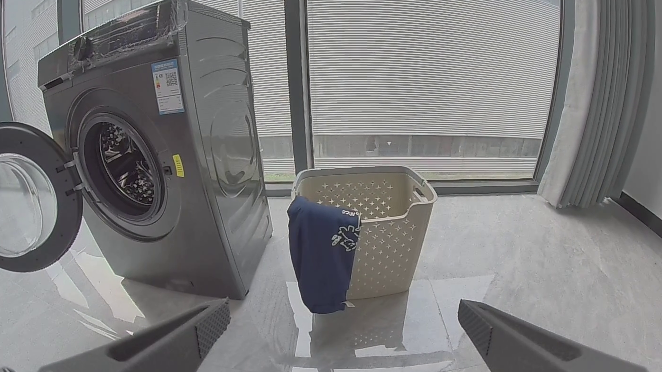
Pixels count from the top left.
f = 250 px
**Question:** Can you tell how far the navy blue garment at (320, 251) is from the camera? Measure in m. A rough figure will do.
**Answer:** 0.55 m

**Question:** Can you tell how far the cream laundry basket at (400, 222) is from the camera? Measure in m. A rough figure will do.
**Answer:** 0.60 m

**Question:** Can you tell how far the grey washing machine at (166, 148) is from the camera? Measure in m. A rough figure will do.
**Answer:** 0.48 m

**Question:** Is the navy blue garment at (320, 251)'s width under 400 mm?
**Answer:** Yes

